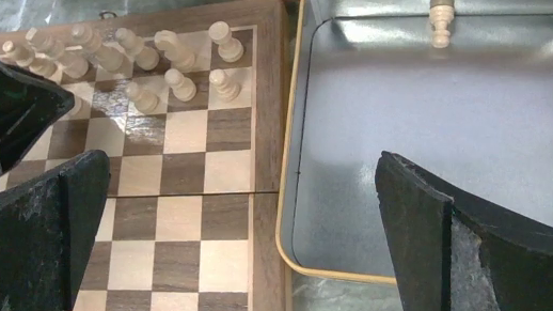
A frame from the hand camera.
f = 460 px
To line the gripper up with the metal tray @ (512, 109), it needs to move 17 cm right.
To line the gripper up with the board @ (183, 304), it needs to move 4 cm left.
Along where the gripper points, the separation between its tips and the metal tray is 11 cm.
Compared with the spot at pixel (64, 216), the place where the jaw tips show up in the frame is higher.
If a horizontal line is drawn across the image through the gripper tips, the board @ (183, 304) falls below it.
